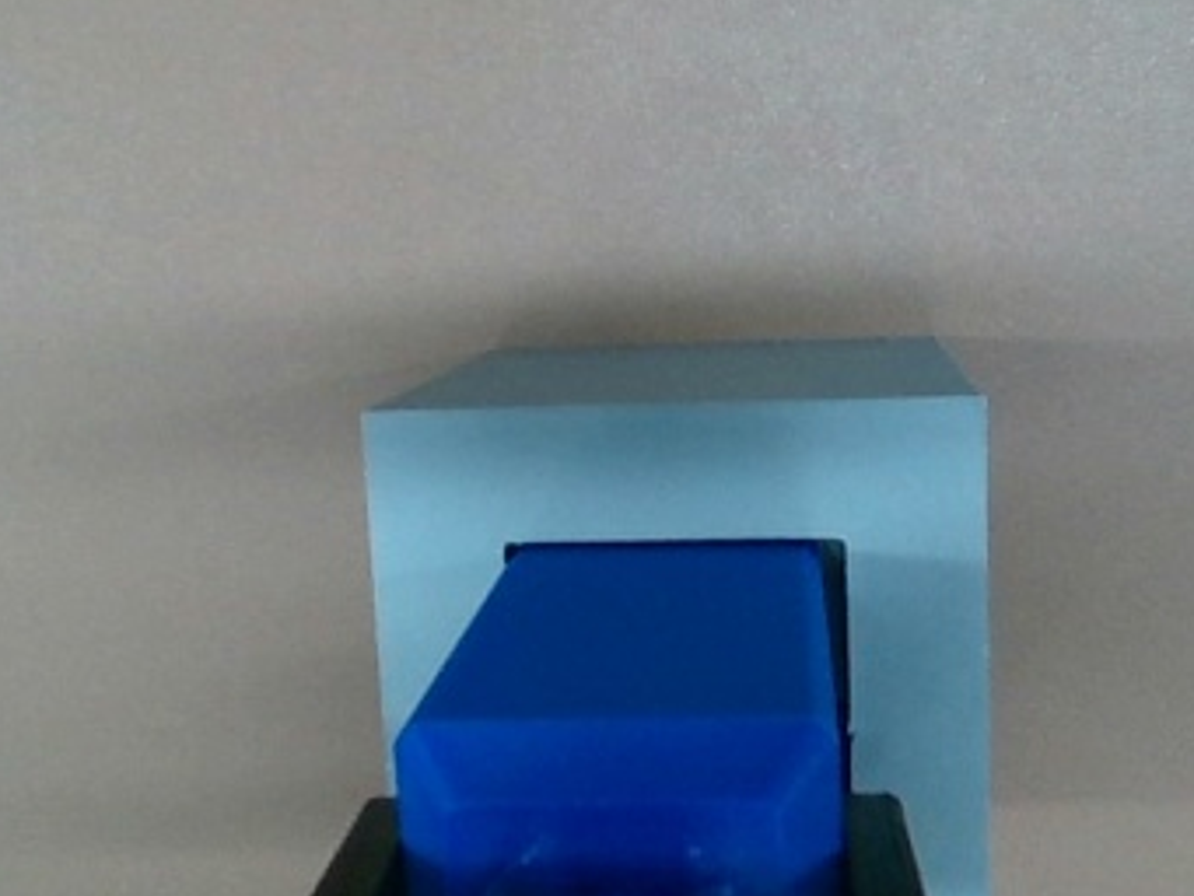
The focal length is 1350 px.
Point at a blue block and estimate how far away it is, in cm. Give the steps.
Location: (621, 750)
Edges: (404, 841), (838, 841)
Apparent size = 838 - 404 = 434 px
Actual size ~ 4.5 cm
Depth = focal length * actual size / apparent size = 1350 * 4.5 / 434 = 14.0 cm
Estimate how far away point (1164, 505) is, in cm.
26.9
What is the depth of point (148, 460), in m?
0.281
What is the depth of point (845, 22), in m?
0.260
